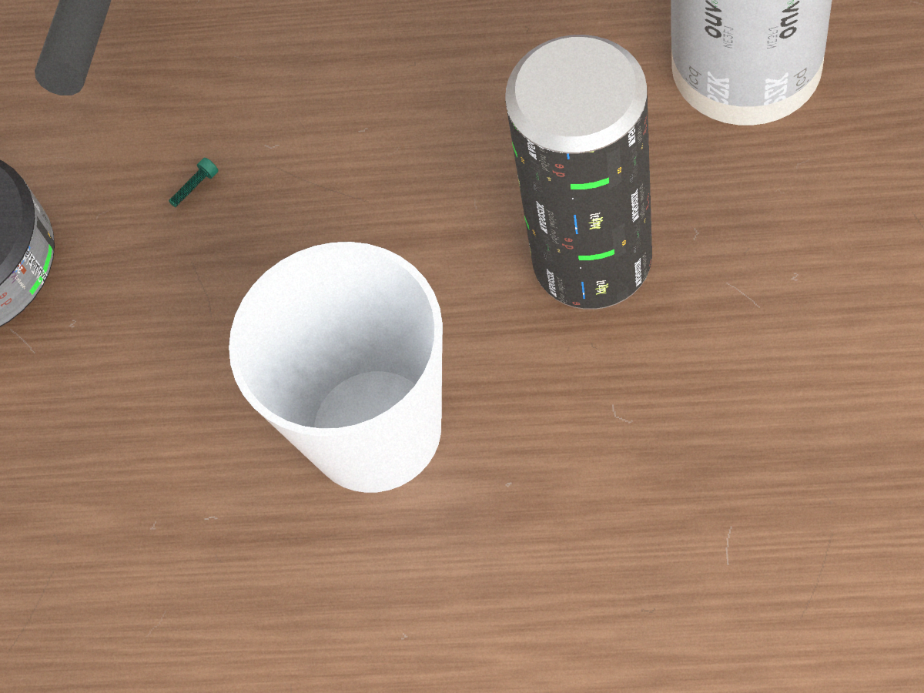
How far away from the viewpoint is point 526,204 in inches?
25.98

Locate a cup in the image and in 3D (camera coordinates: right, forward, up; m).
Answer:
[345,361], at (-0.050, 0.700, -0.006)

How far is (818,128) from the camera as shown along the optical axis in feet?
2.43

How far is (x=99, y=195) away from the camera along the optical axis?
773mm

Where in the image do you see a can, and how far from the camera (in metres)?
(583,168), 0.608 metres

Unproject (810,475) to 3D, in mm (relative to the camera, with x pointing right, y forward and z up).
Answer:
(143, 670, -53)

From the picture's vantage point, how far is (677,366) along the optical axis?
2.291 ft

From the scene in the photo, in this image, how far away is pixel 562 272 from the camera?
68.6 centimetres

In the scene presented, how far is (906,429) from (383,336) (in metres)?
0.22

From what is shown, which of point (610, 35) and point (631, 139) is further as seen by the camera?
point (610, 35)

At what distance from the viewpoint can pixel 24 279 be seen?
734 mm

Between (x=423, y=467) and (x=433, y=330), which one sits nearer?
(x=433, y=330)

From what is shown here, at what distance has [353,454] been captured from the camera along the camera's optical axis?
0.63m

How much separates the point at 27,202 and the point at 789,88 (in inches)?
13.64

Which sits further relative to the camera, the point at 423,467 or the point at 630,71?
the point at 423,467

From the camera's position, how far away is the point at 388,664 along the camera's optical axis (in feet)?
2.15

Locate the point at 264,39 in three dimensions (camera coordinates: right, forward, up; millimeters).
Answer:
(-97, 802, 151)

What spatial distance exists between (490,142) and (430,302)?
16.0 centimetres

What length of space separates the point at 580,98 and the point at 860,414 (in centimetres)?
18.7
